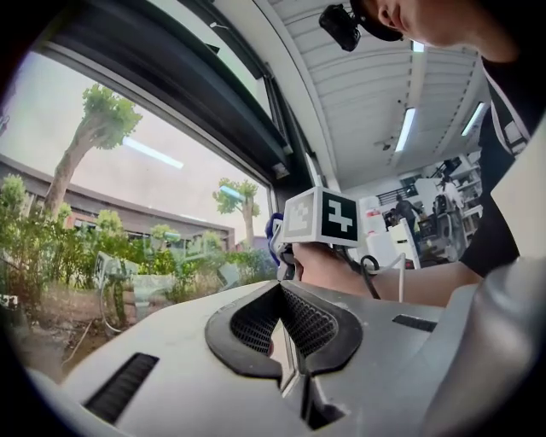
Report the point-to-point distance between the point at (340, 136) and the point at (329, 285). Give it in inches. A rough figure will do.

about 120 inches

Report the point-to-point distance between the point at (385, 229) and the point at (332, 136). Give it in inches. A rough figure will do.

about 81 inches

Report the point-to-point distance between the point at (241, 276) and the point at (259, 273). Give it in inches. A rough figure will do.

about 2 inches

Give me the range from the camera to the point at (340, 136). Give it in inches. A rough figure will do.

about 90 inches

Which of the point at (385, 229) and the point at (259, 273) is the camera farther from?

the point at (385, 229)

